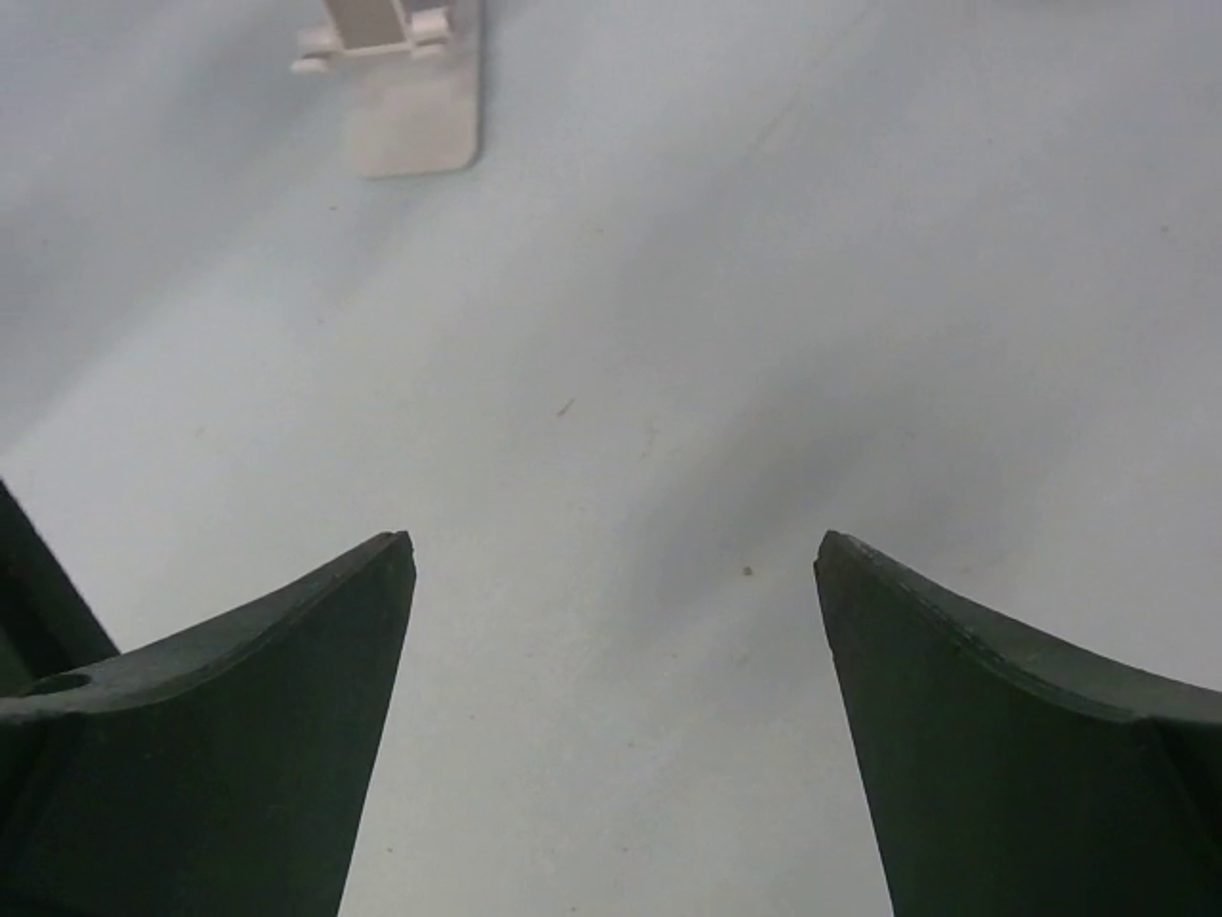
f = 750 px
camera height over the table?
roughly 31.6 cm

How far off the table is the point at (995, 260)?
roughly 0.0 cm

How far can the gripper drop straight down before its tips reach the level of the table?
roughly 16.7 cm

